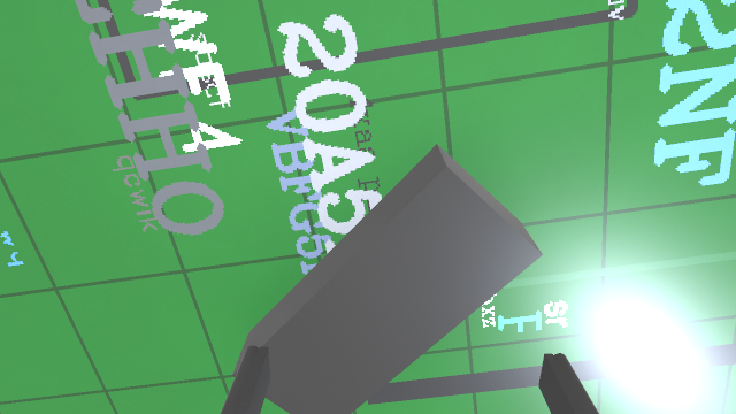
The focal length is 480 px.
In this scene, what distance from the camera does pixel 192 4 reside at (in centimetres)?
13.2

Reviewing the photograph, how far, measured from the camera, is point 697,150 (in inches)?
5.75

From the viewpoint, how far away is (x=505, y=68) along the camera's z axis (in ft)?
0.451

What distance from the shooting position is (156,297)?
170mm

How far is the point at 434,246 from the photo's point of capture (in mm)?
135

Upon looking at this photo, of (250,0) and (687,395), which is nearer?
(250,0)

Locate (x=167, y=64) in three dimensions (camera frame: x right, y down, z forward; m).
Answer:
(-0.059, -0.041, 0.139)

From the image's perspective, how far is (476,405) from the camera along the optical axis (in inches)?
7.39

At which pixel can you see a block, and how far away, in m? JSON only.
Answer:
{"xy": [390, 289], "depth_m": 0.141}

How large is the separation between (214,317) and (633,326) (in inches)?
5.97

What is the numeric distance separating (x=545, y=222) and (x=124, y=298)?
0.489 feet

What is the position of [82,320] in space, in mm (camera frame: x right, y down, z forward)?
(-105, 42, 175)

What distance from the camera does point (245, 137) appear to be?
0.147 m

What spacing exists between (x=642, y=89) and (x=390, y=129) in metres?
0.074

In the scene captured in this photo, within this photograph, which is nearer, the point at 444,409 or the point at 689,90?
the point at 689,90

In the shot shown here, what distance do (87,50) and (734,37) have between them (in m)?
0.184

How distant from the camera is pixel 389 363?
5.99 inches

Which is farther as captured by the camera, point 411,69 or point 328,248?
point 328,248
